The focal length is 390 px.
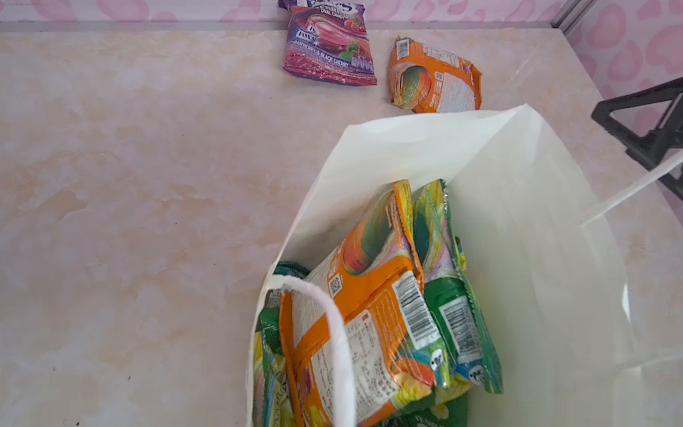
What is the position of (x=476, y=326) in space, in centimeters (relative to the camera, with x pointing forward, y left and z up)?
(24.0, -8.5, -6.7)

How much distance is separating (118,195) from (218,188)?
0.100m

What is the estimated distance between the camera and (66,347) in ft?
1.095

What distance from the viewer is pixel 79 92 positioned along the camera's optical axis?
44.1 cm

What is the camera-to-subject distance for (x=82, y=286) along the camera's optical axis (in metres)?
0.358

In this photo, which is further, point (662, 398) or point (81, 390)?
point (662, 398)

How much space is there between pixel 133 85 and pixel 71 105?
0.069m

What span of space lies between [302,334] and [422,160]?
13.3cm

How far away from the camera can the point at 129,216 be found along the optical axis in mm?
397

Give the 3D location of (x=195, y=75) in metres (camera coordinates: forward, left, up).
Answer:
(0.493, 0.185, 0.163)

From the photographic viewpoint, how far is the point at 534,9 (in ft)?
2.469

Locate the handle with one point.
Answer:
[342, 361]

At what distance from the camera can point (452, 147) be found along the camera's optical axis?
0.778 feet

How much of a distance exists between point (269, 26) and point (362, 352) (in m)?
0.495

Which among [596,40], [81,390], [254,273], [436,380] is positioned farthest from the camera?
[596,40]

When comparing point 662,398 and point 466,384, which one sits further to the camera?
point 662,398

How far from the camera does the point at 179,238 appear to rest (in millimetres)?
401

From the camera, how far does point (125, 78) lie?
1.523 ft
